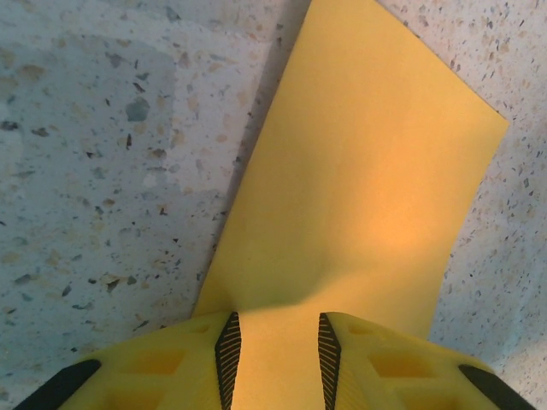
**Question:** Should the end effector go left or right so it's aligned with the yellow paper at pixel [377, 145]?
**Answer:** That's right.

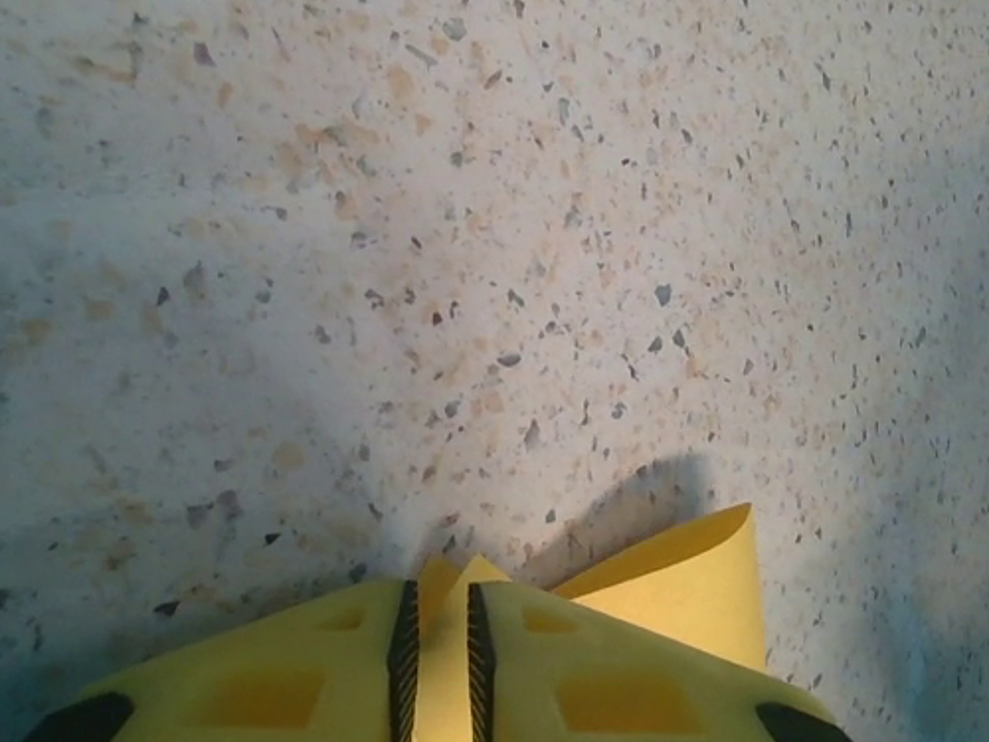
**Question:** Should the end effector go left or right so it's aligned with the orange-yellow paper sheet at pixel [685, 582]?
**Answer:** That's right.

